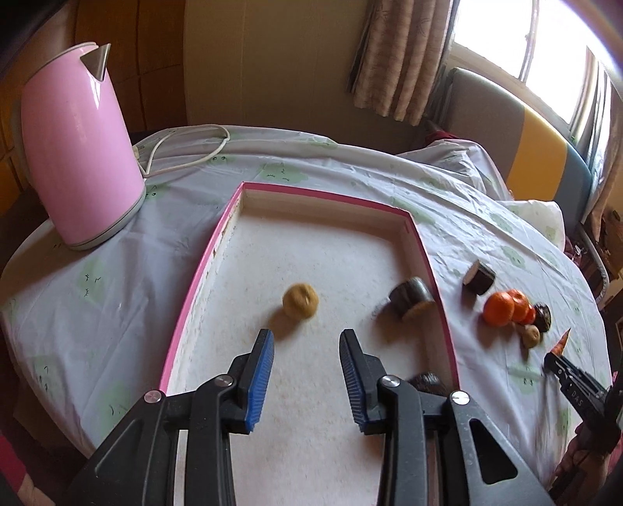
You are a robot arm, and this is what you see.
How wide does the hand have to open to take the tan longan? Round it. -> Something like 3 cm.
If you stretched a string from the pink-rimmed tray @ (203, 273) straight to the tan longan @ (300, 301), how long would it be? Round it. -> 7 cm or so.
